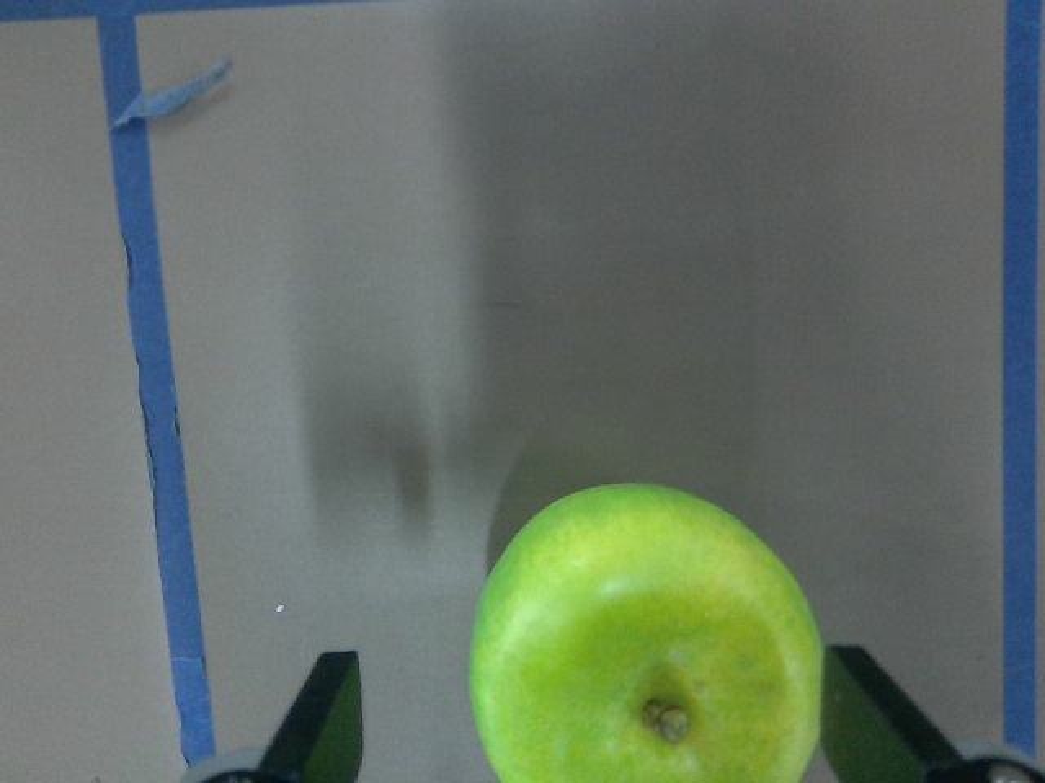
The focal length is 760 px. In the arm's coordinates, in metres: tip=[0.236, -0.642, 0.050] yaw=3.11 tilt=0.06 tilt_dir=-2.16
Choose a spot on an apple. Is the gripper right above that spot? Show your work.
Apple: pixel (647, 651)
Going straight down, the gripper lands at: (585, 665)
Gap right in the image ≈ 0.013 m
Gap up in the image ≈ 0.004 m
Image right, in the arm's axes = (cos(yaw), sin(yaw)) = (cos(3.11), sin(3.11)) = (-1.000, 0.032)
Image up, in the arm's axes = (-sin(yaw), cos(yaw)) = (-0.032, -1.000)
Move = gap right * image right + gap up * image up = 0.013 * (-1.000, 0.032) + 0.004 * (-0.032, -1.000) = (-0.013, -0.004) m
New position = tip + move = (0.236, -0.642) + (-0.013, -0.004) = (0.223, -0.646) m
Length of the move = sqrt((-0.013)^2 + (-0.004)^2) = 0.014 m
Lined up (within 0.02 m)? 0.014 < 0.02, so yes
